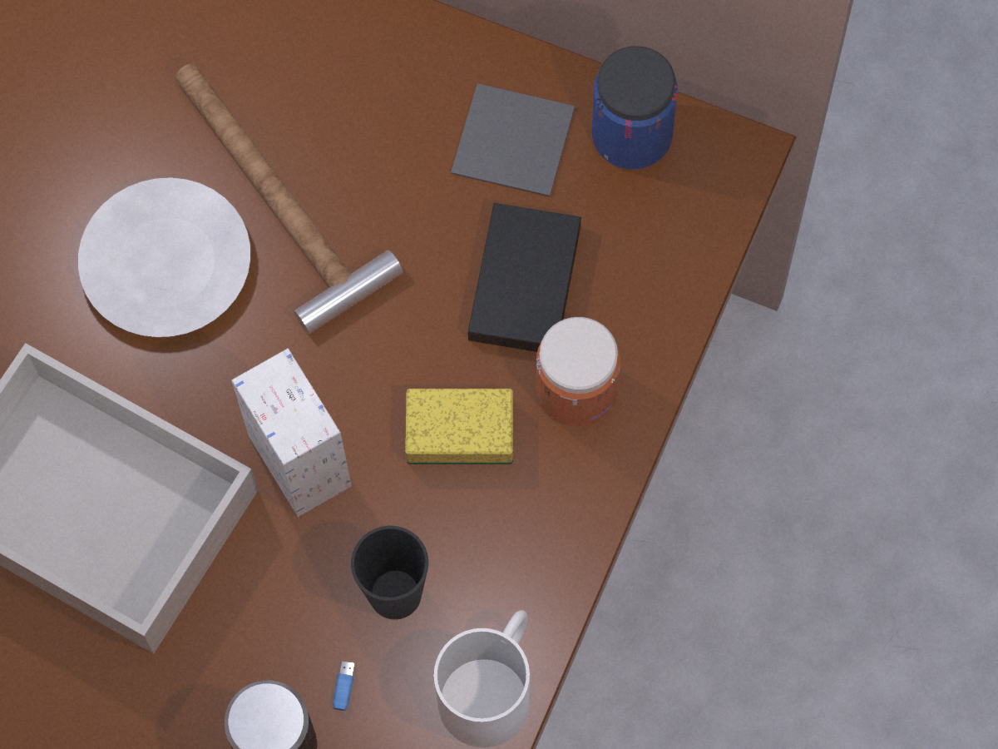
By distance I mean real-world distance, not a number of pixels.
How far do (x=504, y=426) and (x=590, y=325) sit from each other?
12.9cm

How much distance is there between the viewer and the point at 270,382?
235.7 centimetres

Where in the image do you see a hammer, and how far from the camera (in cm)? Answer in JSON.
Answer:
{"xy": [290, 213], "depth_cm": 255.8}

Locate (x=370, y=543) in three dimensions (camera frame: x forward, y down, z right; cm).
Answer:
(237.6, 15.3, -11.6)

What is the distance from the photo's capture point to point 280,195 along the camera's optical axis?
8.414 feet

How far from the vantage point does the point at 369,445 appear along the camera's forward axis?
8.203 feet

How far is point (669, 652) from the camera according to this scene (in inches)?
120.51

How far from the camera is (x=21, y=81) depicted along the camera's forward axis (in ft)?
8.662

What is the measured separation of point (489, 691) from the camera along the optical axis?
2.411 meters

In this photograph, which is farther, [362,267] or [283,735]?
[362,267]

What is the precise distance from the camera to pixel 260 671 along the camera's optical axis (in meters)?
2.424

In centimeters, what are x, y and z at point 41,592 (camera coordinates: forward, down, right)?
(245.3, 20.4, -42.8)

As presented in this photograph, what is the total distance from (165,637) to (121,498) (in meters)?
0.142

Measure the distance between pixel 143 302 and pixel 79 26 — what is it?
0.315 meters

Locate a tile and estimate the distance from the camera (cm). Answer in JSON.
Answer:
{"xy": [513, 140], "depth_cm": 260.6}

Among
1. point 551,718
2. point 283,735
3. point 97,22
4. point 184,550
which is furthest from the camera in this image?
point 551,718

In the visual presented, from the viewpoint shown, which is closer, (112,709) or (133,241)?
(112,709)

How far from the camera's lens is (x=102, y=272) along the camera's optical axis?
8.380 ft

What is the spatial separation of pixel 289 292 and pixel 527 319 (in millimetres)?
236
